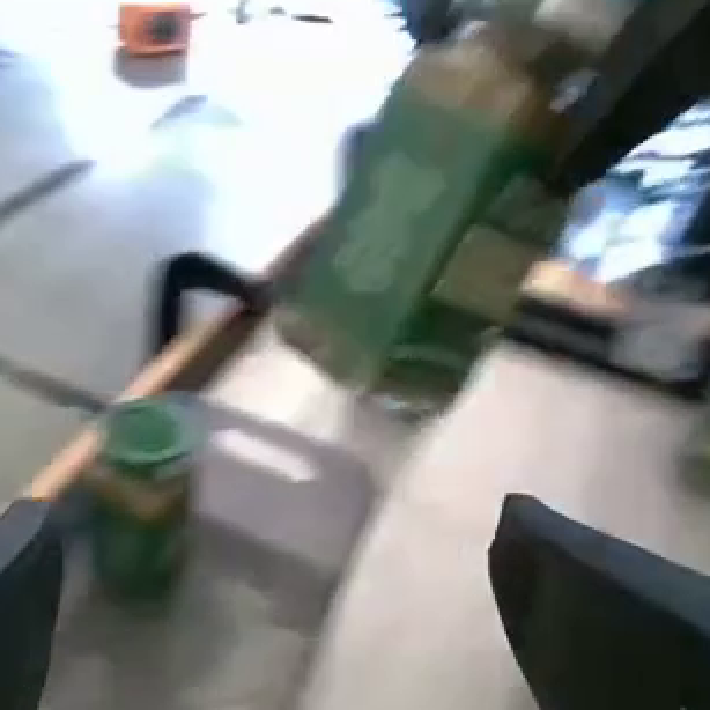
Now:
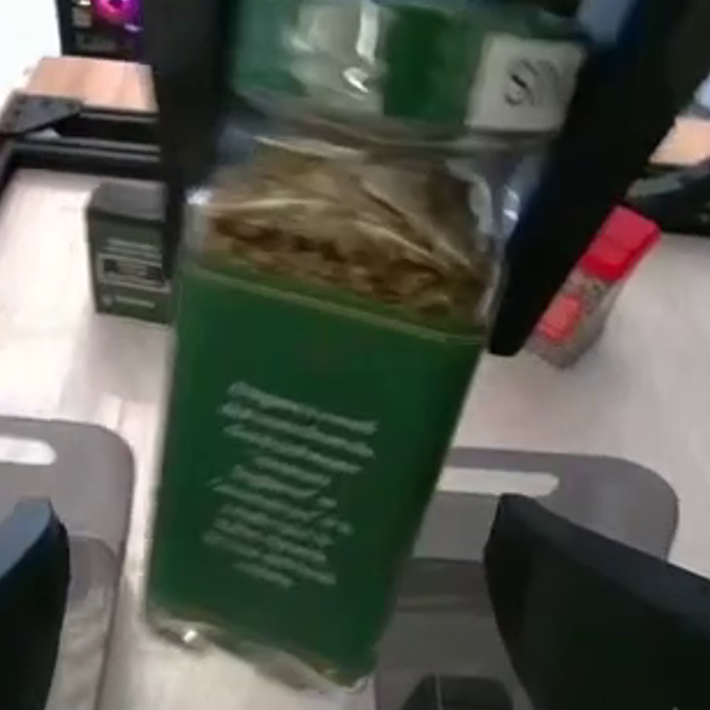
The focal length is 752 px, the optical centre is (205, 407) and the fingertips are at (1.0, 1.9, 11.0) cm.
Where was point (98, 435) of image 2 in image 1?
[357, 468]
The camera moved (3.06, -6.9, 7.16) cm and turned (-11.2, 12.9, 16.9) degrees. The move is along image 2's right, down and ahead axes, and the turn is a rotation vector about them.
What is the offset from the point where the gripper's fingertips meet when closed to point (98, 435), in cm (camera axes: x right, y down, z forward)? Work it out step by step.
Match in image 1: (357, 468)
Lens distortion: small
Corrected for the turn = (357, 468) rotated by (11.2, -12.9, -16.9) degrees = (177, 301)
Disparity in y = 301 - 435 = -134 px
Pixels from centre = 301 - 407 = -106 px
Depth = (focal length * move down - pixels from centre * move ahead) / disparity = (752 * (-6.9) - (-106) * 7.16) / (-134) = (-5188.8 - (-758.96)) / (-134) = -4429.84 / (-134) = 33.1 cm
Right of the camera = (x - centre x) * depth / focal length = (98 - 205) * 33.1 / 752 = -4.7 cm
Down from the camera = (y - centre y) * depth / focal length = (435 - 407) * 33.1 / 752 = 1.2 cm
Offset = (right, down, depth) - fingertips = (-4.7, 1.2, 33.1) - (1.0, 1.9, 11.0) = (-5.7, -0.7, 22.1) cm
Between the fingers? no
